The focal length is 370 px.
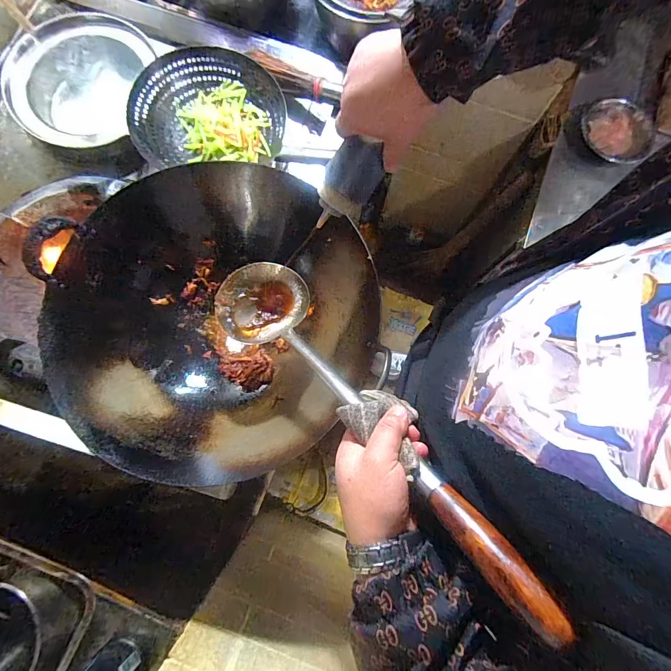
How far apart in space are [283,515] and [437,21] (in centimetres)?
122.2

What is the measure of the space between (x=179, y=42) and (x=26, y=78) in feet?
1.084

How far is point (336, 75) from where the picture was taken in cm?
82.3

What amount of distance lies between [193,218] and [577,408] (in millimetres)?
599

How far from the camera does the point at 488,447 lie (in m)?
0.261

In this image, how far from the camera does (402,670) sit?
24.2 centimetres

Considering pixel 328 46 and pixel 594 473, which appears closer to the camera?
pixel 594 473

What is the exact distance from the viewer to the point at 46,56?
2.526ft

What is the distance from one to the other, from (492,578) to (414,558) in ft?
0.180

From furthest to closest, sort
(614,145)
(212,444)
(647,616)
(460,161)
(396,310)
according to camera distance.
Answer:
(396,310)
(460,161)
(614,145)
(212,444)
(647,616)

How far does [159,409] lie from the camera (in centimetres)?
57.2

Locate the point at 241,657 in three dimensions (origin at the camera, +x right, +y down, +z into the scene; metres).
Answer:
(-0.131, 0.449, 0.517)

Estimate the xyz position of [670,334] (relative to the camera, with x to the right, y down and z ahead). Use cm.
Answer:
(16.4, 0.0, 18.2)

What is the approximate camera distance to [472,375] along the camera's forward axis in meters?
0.293

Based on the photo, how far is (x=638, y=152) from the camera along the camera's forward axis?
867mm

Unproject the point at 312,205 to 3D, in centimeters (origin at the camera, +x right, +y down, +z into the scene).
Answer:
(-3.9, -22.1, 63.1)

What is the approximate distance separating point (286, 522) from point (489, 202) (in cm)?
116.3

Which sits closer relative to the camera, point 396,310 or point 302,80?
point 302,80

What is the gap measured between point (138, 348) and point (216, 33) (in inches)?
29.06

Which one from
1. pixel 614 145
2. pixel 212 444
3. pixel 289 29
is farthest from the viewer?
pixel 289 29

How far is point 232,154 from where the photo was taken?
76.4cm

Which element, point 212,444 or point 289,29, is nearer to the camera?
point 212,444

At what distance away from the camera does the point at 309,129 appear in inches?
34.14
